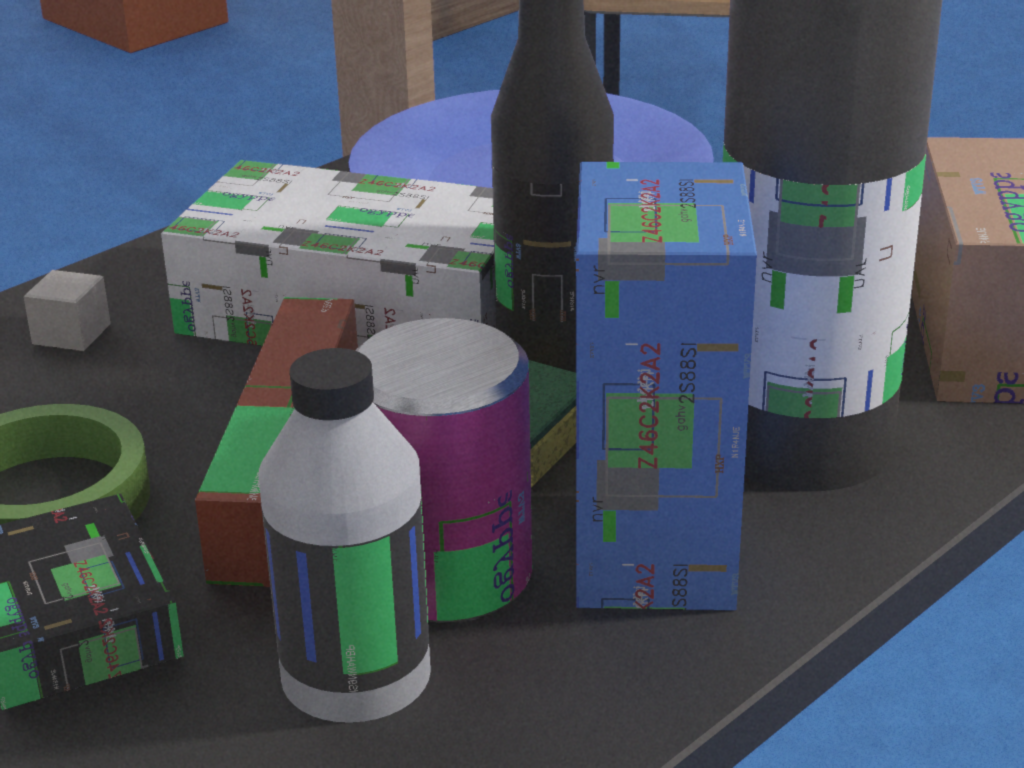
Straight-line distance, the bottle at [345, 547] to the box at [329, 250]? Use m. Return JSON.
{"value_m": 0.293}
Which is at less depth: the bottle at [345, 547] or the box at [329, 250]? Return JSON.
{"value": "bottle"}
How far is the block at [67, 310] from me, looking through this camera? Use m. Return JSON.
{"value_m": 0.932}
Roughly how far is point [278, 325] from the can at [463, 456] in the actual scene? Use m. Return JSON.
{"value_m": 0.210}
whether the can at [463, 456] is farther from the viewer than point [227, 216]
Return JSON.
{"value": false}
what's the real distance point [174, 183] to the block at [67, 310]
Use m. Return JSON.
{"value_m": 2.201}
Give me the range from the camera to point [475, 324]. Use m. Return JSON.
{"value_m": 0.733}
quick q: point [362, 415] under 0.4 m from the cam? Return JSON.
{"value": false}
